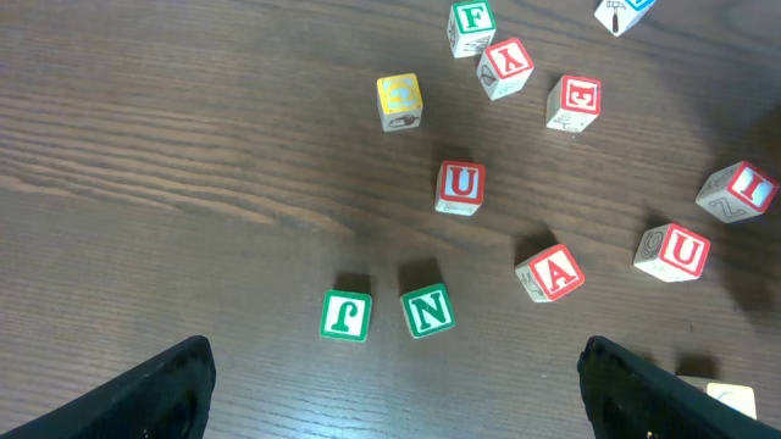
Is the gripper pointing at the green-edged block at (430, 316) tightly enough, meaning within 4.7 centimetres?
No
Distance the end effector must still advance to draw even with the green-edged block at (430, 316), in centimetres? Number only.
13.2
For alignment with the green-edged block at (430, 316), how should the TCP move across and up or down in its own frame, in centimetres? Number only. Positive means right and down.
[2.4, 9.6]
